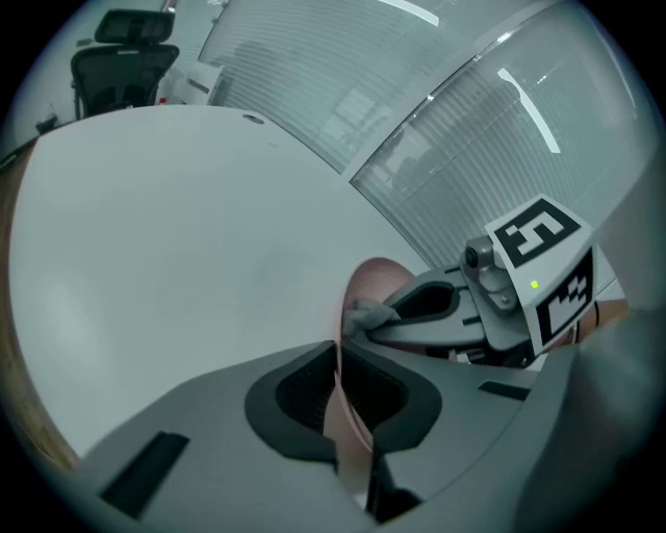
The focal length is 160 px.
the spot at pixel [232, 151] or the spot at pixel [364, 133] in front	The spot at pixel [232, 151]
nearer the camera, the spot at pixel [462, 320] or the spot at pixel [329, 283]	The spot at pixel [462, 320]
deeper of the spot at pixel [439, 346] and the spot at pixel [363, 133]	The spot at pixel [363, 133]
